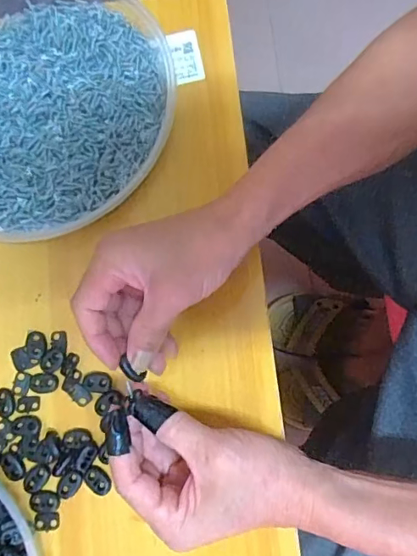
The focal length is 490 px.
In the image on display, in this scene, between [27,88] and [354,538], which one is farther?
[27,88]

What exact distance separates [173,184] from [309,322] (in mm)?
480

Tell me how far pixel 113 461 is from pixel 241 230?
16.3 centimetres

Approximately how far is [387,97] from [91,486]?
0.347m

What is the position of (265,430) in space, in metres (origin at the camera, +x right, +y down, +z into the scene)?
(0.043, 0.112, 0.355)

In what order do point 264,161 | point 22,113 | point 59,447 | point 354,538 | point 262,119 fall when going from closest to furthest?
point 354,538 → point 264,161 → point 59,447 → point 22,113 → point 262,119

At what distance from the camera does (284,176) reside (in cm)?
32.4

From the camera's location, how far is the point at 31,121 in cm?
41.2

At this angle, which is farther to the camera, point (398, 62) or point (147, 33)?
point (147, 33)

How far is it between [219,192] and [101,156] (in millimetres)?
101

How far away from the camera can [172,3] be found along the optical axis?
1.457ft

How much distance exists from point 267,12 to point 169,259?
3.537 feet

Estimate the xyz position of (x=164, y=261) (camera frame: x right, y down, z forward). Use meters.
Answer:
(-0.026, -0.010, 0.305)

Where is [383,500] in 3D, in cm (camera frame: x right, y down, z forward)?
(11.0, 13.9, 29.8)

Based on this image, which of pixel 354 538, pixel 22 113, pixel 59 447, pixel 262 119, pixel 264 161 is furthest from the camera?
pixel 262 119

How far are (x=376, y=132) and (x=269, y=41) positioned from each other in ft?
3.266

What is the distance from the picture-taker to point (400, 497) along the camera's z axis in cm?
30.0

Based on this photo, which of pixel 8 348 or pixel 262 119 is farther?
pixel 262 119

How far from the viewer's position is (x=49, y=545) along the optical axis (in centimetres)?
35.5

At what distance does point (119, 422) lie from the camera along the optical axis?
299 mm

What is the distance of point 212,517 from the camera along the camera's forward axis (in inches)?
11.04

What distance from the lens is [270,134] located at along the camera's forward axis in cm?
50.9

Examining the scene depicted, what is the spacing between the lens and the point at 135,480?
0.288 metres
